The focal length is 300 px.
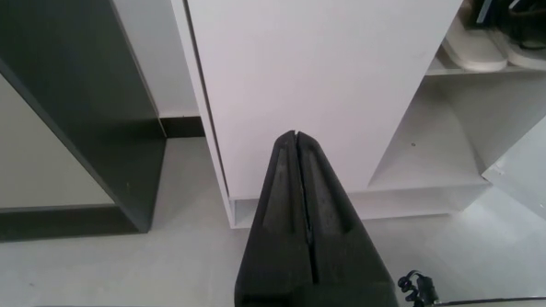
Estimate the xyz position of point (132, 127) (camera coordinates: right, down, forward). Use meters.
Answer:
(-0.263, -0.049, 0.557)

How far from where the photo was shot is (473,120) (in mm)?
552

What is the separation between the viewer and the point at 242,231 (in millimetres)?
624

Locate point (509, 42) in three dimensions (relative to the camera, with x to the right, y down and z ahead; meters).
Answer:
(0.315, -0.148, 0.395)

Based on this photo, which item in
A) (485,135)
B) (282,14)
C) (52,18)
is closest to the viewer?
(282,14)

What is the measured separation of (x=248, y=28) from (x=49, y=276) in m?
0.602

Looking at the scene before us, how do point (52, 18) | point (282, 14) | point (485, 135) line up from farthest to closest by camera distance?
point (485, 135), point (52, 18), point (282, 14)

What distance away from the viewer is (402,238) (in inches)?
24.28

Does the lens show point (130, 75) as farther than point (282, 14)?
Yes

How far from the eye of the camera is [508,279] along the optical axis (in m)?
0.575

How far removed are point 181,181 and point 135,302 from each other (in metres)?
0.260

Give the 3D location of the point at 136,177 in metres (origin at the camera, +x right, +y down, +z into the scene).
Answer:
(-0.259, 0.047, 0.565)

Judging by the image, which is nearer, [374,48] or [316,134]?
[374,48]

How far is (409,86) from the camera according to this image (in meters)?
0.344

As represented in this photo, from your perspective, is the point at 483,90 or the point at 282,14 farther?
the point at 483,90

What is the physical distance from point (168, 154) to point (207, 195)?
158 millimetres

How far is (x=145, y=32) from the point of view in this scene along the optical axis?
54.5cm

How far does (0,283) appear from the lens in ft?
1.803

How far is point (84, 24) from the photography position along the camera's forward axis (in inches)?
16.49

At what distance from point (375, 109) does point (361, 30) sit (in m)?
0.115

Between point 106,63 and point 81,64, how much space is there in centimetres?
7.0

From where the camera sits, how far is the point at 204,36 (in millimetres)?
276

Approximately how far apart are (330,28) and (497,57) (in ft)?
0.878
